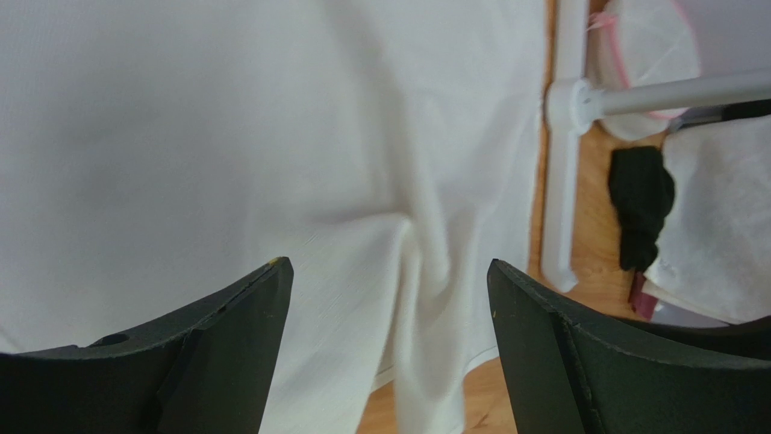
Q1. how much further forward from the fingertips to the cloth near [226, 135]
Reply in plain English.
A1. The along-axis distance from the fingertips to the cloth near [226, 135] works out to 70 millimetres.

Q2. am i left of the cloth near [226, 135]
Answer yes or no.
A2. No

